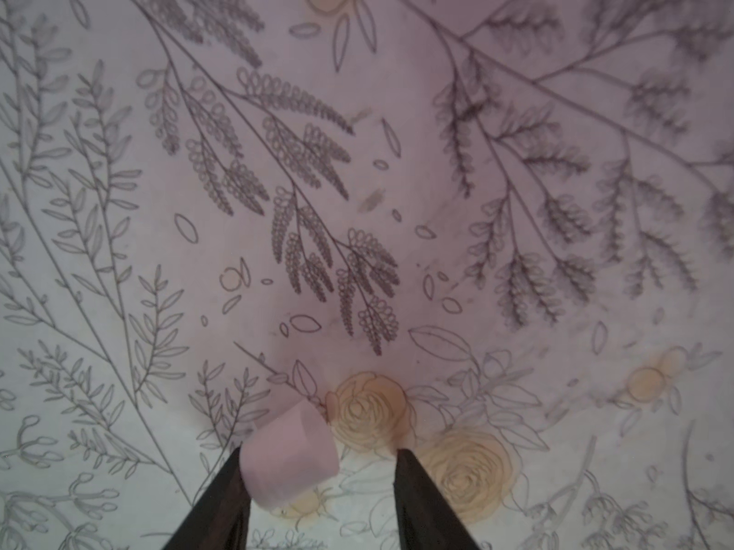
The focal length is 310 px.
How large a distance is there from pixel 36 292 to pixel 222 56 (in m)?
0.079

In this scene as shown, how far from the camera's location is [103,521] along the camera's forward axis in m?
0.095

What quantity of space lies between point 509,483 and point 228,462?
93mm

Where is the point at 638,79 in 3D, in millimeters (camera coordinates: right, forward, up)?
(64, 84, 43)

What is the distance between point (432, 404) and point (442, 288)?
35mm

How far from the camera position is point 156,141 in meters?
0.072

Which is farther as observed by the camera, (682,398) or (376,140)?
(682,398)

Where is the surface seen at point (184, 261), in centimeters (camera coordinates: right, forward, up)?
(-5.0, 7.9, 0.3)

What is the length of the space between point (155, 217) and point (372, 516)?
0.114 metres

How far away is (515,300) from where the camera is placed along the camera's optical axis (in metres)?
0.093

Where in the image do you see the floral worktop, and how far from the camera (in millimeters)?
(91, 189), 72 millimeters

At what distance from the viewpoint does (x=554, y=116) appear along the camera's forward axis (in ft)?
0.272

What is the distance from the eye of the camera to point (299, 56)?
72 mm

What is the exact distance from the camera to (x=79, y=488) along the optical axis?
91 millimetres

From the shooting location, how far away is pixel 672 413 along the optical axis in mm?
109

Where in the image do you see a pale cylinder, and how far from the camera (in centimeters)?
(291, 457), 7.7 centimeters

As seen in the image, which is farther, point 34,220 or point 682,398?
point 682,398

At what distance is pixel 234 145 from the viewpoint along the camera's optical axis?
7.5cm
